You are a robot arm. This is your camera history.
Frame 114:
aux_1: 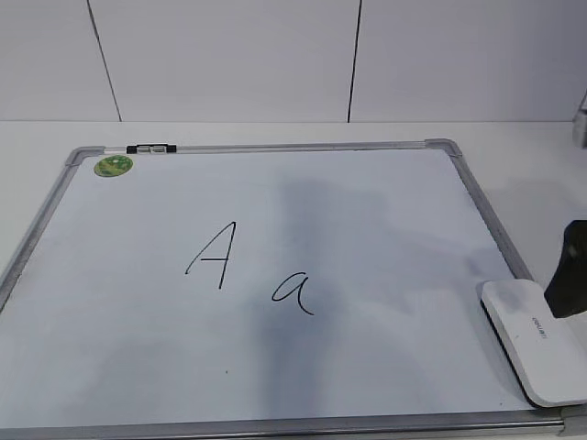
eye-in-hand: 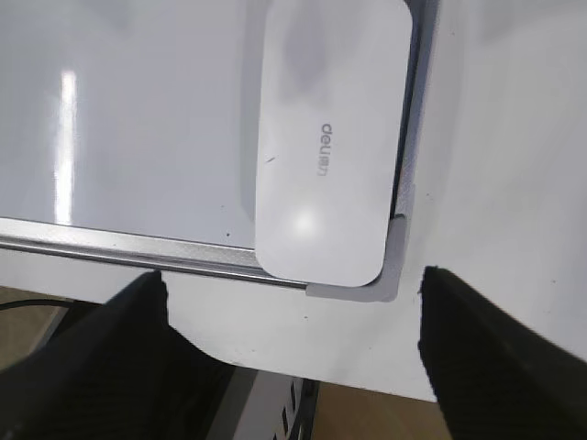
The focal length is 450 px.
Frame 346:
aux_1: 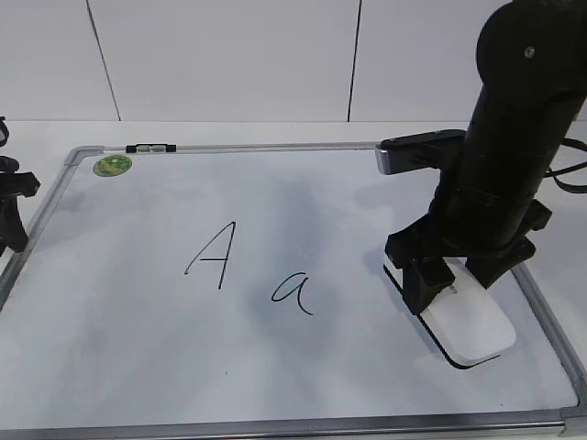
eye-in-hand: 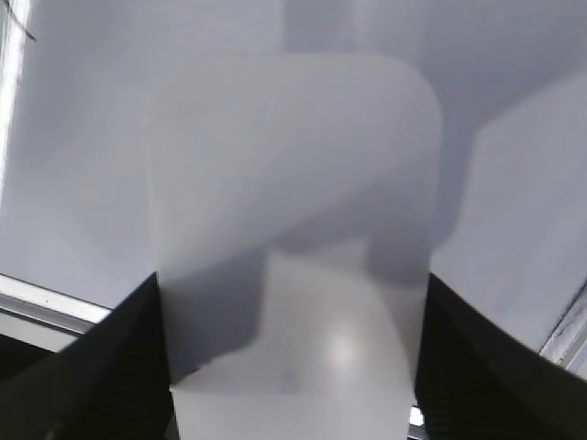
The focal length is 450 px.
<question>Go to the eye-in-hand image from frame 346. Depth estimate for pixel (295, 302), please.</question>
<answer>From where the picture was taken, pixel (295, 302) is about 10.4 centimetres away.</answer>
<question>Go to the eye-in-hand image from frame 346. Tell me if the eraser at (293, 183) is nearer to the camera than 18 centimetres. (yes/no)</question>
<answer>yes</answer>
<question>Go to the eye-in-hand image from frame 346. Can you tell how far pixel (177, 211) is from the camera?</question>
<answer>Pixel (177, 211) is at a depth of 9.8 centimetres.</answer>
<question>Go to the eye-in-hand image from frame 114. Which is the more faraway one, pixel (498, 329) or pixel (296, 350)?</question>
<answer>Of pixel (498, 329) and pixel (296, 350), the one farther from the camera is pixel (296, 350).</answer>
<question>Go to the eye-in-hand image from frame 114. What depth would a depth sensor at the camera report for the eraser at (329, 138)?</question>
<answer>Looking through the camera, the eraser at (329, 138) is about 19.3 centimetres away.</answer>
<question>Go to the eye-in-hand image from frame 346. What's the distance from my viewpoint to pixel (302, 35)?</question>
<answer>Relative to the camera, pixel (302, 35) sits at a depth of 16.2 centimetres.</answer>
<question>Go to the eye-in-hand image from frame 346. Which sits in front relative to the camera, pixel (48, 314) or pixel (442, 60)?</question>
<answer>Between pixel (48, 314) and pixel (442, 60), the one closer to the camera is pixel (442, 60).</answer>
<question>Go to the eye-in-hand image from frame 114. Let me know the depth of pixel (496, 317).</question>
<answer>From where the picture was taken, pixel (496, 317) is about 9.2 centimetres away.</answer>
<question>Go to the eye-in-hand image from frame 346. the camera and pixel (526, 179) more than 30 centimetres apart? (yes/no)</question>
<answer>no</answer>
